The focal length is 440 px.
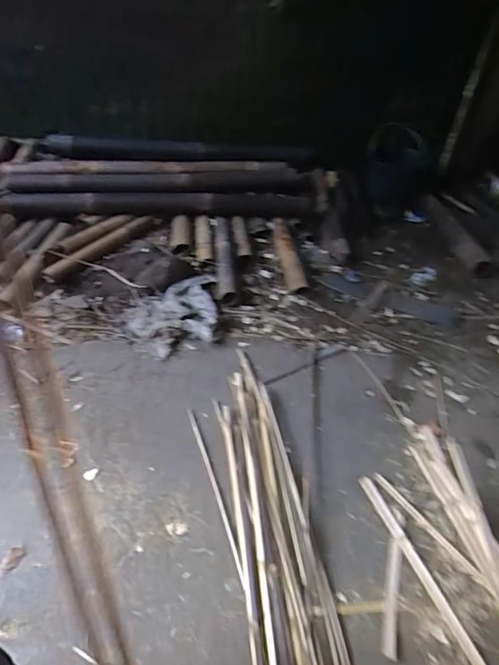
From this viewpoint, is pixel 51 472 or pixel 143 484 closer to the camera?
pixel 51 472

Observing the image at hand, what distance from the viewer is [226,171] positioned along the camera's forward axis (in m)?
1.905

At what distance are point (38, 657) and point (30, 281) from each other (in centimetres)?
115.4

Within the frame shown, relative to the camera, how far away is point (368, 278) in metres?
1.662

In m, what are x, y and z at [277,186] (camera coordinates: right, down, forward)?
(0.119, -0.629, 1.899)

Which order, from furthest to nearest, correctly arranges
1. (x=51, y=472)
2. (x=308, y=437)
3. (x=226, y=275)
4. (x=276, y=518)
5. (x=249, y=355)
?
(x=226, y=275), (x=249, y=355), (x=308, y=437), (x=276, y=518), (x=51, y=472)

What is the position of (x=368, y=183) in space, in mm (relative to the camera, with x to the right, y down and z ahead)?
(520, -651, 1921)

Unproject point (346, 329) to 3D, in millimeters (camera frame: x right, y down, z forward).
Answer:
(329, -11, 1498)

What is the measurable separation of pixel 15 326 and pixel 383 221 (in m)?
1.488

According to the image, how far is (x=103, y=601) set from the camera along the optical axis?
1.114 ft

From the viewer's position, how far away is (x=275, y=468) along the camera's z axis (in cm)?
110.7

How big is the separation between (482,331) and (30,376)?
56.99 inches

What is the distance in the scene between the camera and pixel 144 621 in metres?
0.907

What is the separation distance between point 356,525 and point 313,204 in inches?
50.91

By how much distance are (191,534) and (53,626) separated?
12.64 inches

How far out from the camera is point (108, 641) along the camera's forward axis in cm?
34.4

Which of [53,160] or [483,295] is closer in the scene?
[483,295]

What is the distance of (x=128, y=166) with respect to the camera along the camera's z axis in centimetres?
184.8

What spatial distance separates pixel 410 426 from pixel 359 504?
271 millimetres

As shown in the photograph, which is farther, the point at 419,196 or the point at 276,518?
the point at 419,196

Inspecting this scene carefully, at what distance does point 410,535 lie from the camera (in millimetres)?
1028

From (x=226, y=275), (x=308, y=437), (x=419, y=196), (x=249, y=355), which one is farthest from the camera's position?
(x=419, y=196)

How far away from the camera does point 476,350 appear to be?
142.4 cm
